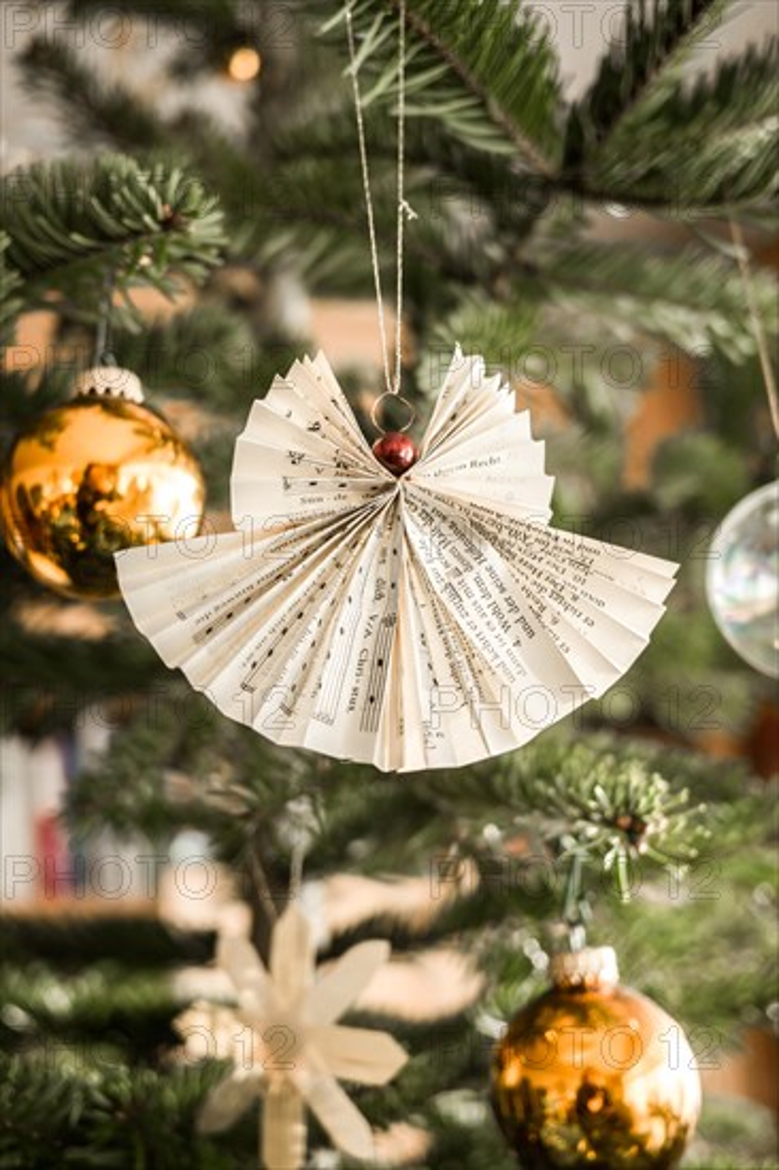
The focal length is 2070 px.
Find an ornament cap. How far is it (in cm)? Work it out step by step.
Position in the image: (107, 383)
Endpoints: (73, 383), (141, 386)
Size in pixels = sqrt((141 - 73)**2 + (386 - 383)**2) = 68 px
Physical size ~ 1.9 cm
Depth = focal length * physical size / size in pixels = 2070 * 1.9 / 68 = 57.8 cm
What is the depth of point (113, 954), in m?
0.77
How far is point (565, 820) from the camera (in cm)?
58.7
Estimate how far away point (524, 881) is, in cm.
65.7
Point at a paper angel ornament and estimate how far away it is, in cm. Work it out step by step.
Position in the image: (394, 586)
Endpoints: (118, 560), (663, 607)
Size in pixels = sqrt((663 - 118)**2 + (607 - 560)**2) = 547 px
Physical size ~ 13.5 cm
Depth = focal length * physical size / size in pixels = 2070 * 13.5 / 547 = 51.1 cm
